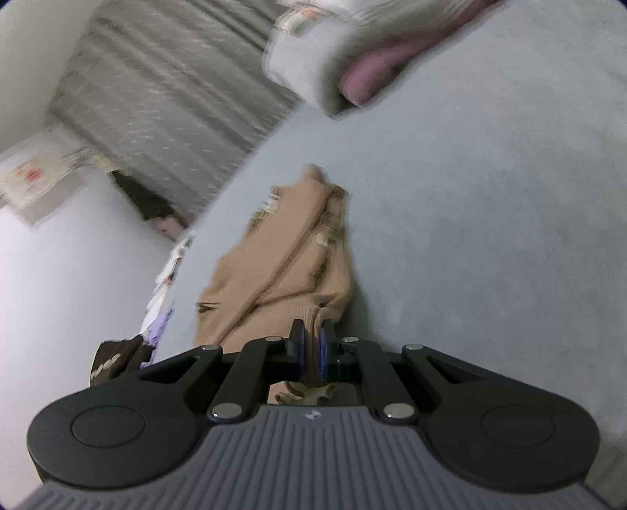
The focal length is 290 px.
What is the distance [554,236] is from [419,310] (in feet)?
0.363

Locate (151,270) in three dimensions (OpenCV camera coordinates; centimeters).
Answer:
(-152.4, 13.2, 243.2)

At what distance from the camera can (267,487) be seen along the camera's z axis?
3.6cm

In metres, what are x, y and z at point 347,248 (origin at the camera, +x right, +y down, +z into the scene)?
(0.035, -0.009, 0.320)

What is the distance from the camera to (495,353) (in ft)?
0.451

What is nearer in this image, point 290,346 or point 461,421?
point 461,421

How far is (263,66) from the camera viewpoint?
2115 mm

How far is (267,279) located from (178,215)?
8.900ft

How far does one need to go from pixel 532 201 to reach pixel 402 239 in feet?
0.407

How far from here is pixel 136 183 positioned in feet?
8.168

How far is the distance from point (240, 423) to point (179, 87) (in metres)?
2.882

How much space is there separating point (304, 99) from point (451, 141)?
1.940ft

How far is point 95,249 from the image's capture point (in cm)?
201.7

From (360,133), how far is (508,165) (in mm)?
349

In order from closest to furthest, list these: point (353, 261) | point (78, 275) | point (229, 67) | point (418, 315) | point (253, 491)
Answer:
point (253, 491), point (418, 315), point (353, 261), point (78, 275), point (229, 67)

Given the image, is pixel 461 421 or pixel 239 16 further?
pixel 239 16

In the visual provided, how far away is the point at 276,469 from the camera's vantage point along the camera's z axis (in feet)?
0.133

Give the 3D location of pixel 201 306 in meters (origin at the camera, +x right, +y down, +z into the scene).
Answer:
(-0.226, 0.100, 0.549)

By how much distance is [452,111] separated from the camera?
300 mm

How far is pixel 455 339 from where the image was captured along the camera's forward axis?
0.538ft

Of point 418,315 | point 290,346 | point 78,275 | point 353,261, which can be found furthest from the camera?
point 78,275

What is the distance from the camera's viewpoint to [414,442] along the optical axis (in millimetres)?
46

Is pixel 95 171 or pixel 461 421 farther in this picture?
pixel 95 171
